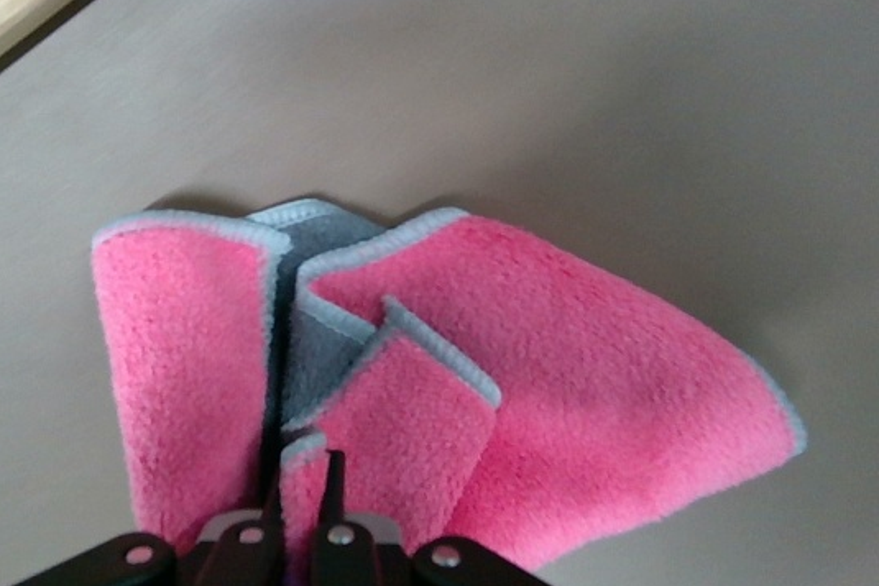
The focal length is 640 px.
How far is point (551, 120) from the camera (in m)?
0.171
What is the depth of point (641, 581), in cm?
22.8
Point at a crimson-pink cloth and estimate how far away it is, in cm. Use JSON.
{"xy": [183, 279], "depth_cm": 16.2}
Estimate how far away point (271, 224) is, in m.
0.175
